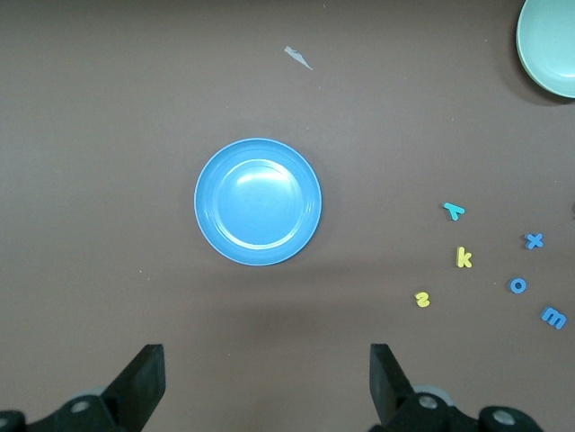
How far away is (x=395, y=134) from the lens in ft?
1.82

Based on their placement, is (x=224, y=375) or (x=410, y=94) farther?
(x=224, y=375)

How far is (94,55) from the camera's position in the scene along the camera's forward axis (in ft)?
1.81

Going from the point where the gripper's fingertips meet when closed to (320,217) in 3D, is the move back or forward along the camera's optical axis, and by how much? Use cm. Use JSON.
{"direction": "forward", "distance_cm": 40.2}

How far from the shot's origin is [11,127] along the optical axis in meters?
0.56

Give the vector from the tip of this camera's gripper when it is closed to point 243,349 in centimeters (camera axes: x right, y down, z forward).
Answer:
(-6.8, 15.5, 41.9)

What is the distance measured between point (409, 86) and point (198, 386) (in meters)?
0.60

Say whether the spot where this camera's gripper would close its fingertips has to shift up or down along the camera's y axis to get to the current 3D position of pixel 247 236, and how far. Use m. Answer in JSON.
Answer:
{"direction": "up", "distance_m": 0.036}

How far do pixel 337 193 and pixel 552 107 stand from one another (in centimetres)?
36.9

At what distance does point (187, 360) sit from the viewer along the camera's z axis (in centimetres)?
58.7

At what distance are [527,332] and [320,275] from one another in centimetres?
35.9

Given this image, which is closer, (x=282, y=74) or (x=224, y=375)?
(x=282, y=74)

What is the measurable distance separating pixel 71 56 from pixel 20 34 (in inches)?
3.37

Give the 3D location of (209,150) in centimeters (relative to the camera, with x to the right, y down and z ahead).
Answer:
(-13.0, -11.1, 56.1)

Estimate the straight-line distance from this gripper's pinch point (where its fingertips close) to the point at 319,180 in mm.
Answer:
422

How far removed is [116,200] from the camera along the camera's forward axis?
1.868 feet

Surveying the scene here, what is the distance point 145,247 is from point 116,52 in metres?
0.32

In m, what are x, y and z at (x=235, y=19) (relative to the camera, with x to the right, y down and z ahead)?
(-0.086, -0.317, 0.547)

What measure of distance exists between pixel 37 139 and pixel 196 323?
1.306 ft

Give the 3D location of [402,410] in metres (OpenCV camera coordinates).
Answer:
(0.034, 0.057, 0.104)

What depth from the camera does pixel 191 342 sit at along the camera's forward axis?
23.00 inches

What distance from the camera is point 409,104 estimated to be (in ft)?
1.81

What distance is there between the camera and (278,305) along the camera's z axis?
577 mm

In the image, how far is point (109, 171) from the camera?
0.57m
